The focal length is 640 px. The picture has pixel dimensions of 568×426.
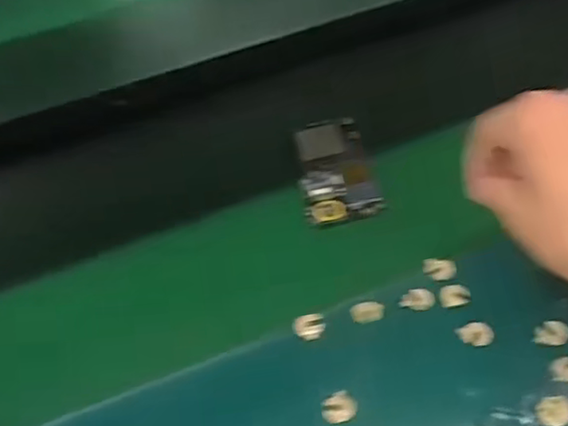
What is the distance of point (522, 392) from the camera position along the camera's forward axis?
1.313 ft

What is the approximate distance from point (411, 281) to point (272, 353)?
0.377 feet

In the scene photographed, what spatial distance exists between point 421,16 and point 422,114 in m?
0.094

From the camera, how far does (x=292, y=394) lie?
1.409 ft

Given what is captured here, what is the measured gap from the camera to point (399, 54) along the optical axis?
2.077 feet

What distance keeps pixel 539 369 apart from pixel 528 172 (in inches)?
6.62

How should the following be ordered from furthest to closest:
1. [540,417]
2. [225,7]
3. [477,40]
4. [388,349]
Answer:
1. [225,7]
2. [477,40]
3. [388,349]
4. [540,417]

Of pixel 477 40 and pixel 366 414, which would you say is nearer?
pixel 366 414

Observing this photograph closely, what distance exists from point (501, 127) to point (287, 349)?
21.8 cm

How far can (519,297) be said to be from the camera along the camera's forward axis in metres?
0.448

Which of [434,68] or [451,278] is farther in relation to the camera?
[434,68]

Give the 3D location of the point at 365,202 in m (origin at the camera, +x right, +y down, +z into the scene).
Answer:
(0.070, -0.009, 0.539)

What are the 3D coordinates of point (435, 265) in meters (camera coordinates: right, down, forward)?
(0.115, 0.040, 0.473)

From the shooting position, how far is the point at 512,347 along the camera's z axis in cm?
42.4

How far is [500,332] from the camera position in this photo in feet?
1.424

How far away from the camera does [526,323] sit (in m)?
0.435

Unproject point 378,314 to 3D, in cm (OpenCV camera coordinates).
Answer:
(6.8, 7.3, 45.2)

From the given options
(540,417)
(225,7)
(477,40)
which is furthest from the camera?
(225,7)

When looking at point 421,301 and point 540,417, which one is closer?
point 540,417

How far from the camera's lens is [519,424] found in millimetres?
387

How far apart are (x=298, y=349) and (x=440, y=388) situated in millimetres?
102

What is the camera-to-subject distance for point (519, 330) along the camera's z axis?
433mm

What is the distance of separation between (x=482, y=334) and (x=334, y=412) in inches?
4.51
